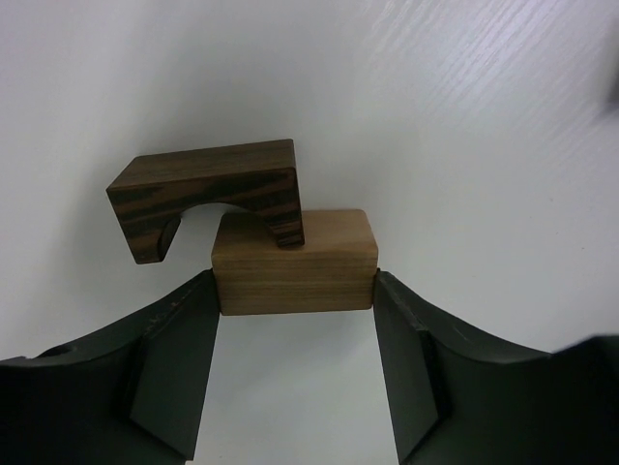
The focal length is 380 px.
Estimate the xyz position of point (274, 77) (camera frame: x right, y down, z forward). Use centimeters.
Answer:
(-1.3, -5.3, 12.9)

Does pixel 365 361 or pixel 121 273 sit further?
pixel 365 361

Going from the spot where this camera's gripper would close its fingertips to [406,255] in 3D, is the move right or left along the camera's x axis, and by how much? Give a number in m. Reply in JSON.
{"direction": "right", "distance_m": 0.049}

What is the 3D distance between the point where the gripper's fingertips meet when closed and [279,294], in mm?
11

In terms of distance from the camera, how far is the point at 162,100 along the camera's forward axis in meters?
0.13

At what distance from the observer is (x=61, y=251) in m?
0.16

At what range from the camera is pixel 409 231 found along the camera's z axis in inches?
6.49

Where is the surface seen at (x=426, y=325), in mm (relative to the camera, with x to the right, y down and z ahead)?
(27, 22, 89)

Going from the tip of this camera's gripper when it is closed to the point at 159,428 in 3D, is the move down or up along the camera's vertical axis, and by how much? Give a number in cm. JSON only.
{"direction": "down", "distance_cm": 2.7}

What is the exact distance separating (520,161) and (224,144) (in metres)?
0.12

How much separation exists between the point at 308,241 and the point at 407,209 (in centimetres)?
4.9

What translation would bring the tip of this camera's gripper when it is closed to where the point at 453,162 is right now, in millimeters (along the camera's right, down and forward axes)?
(62, -46, 0)

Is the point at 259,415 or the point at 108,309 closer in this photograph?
the point at 108,309

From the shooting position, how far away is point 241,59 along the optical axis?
0.12 metres

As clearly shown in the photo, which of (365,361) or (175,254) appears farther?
(365,361)

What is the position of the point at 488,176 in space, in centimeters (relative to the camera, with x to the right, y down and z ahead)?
(7.2, -2.3, 15.4)

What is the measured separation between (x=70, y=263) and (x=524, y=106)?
0.637 feet

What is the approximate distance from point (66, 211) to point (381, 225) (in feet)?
0.42

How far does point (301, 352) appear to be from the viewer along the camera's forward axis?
0.654 feet

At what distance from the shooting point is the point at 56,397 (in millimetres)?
53

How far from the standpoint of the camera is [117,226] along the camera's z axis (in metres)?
0.15

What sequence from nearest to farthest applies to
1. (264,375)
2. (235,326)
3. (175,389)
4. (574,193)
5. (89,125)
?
(175,389), (89,125), (574,193), (235,326), (264,375)

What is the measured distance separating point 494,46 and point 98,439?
0.15m

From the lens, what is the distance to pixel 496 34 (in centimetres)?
12.6

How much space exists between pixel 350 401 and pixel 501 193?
0.14 m

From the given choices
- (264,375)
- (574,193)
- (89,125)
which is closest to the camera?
(89,125)

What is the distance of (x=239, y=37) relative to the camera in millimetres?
122
